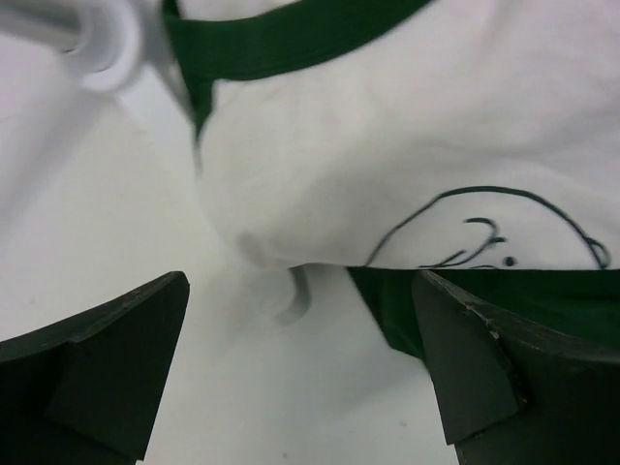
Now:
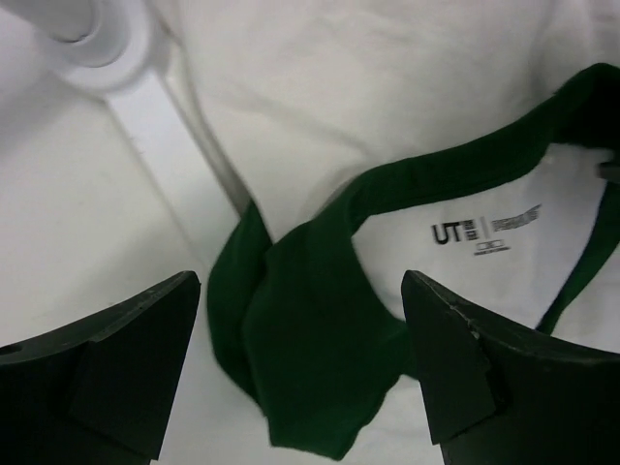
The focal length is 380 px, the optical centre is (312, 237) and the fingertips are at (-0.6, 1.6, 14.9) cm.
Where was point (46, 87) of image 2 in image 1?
[71, 98]
